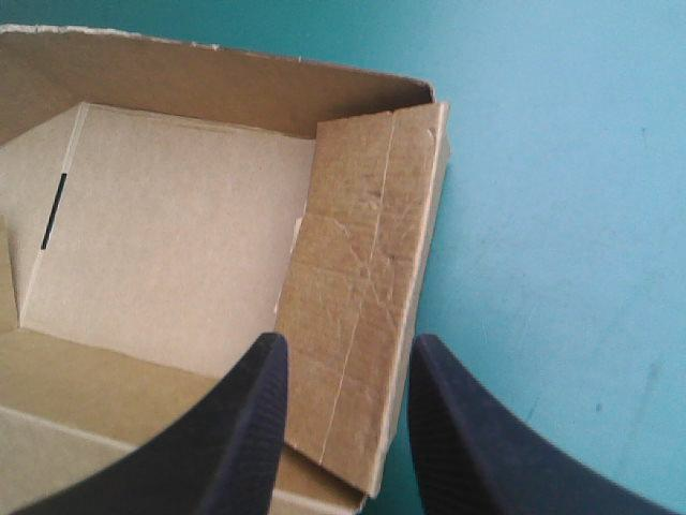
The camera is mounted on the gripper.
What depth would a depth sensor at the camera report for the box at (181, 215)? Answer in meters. 0.371
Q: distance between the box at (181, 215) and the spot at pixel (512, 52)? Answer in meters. 0.250
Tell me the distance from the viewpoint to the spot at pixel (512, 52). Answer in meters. 0.352
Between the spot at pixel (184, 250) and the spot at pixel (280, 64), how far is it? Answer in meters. 0.157
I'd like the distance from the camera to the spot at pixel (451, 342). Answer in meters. 0.331
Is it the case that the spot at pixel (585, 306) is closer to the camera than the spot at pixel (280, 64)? nope
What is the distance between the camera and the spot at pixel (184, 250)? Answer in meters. 0.367
